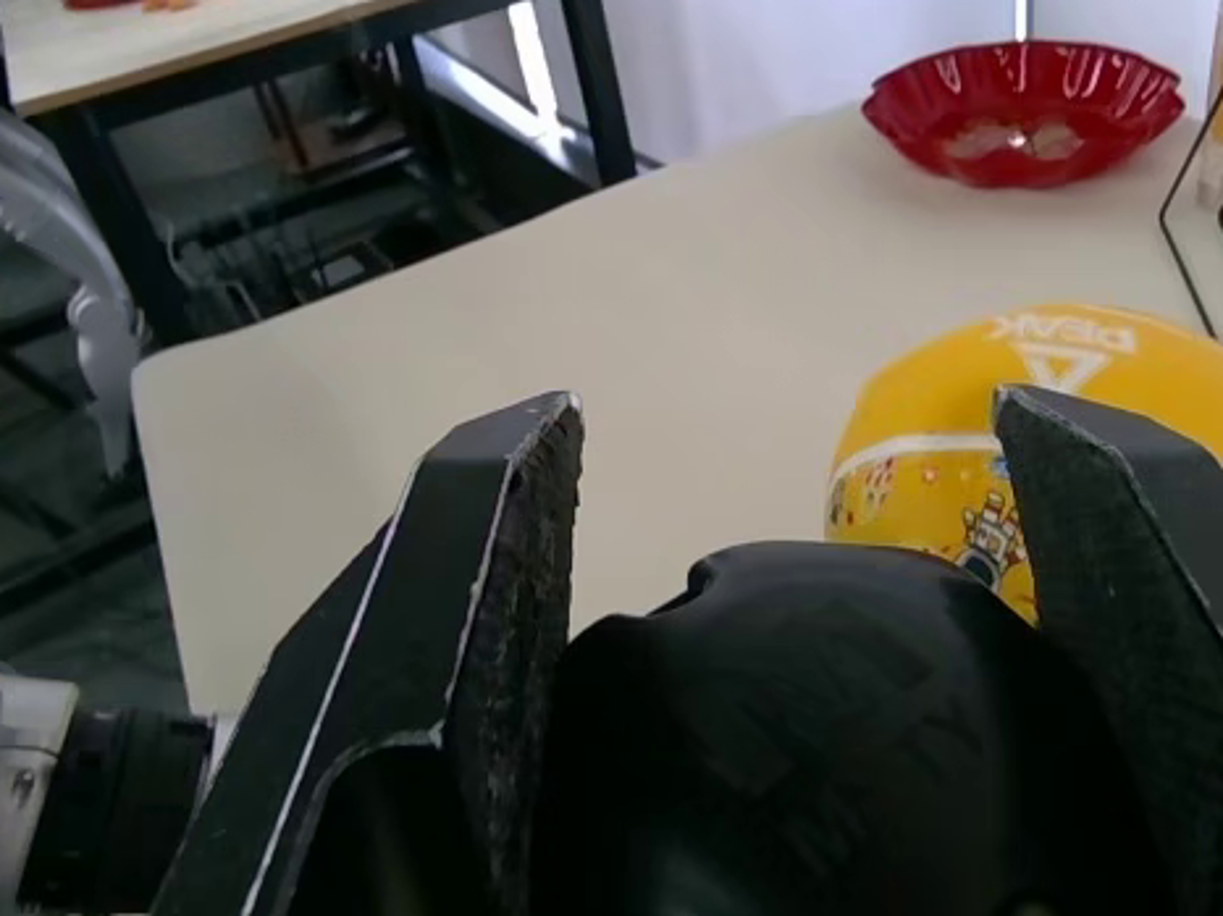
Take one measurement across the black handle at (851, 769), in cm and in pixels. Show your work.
True size ≈ 4.1 cm
Edges: (544, 769), (1119, 769)
Size in pixels = 1119 − 544 = 575 px
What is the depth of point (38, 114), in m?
1.144
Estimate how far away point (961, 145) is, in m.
0.794
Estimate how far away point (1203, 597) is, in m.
0.062
